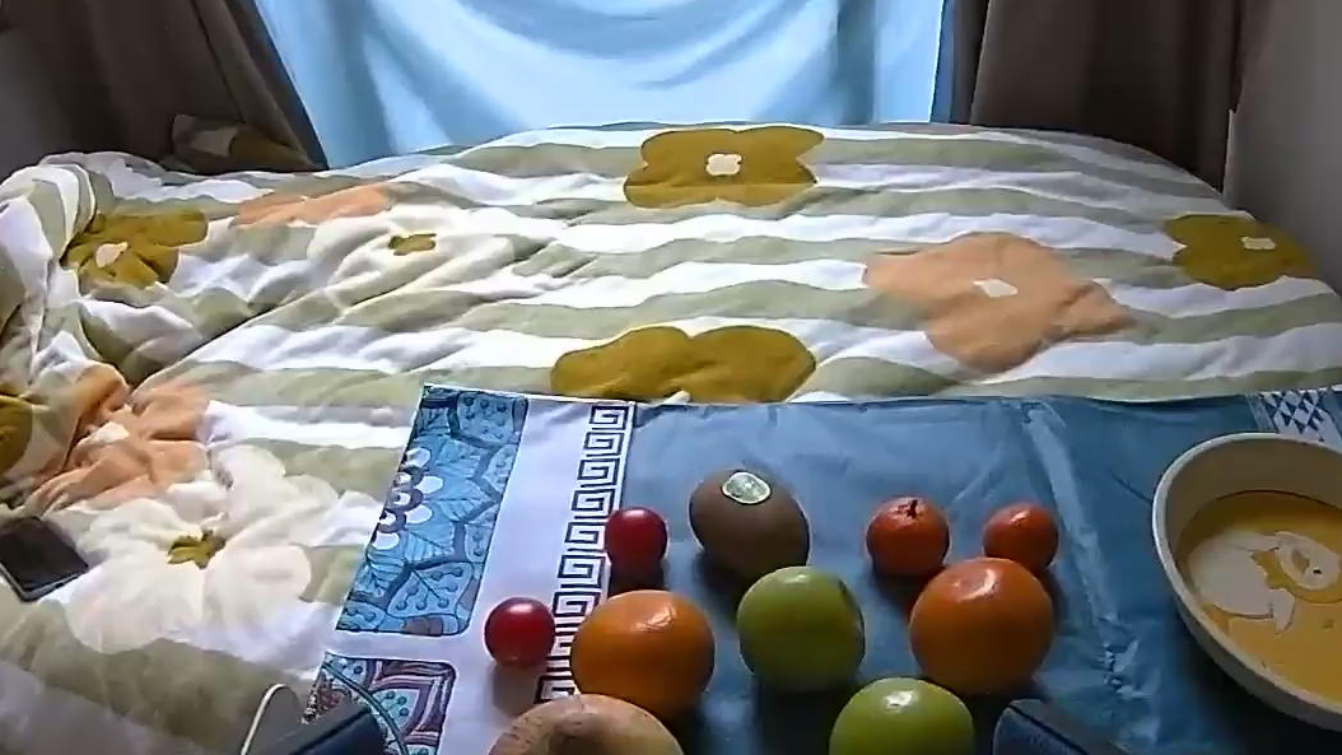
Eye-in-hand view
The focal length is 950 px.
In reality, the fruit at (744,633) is 5.2 cm wide.
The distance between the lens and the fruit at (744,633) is 38.5 cm.
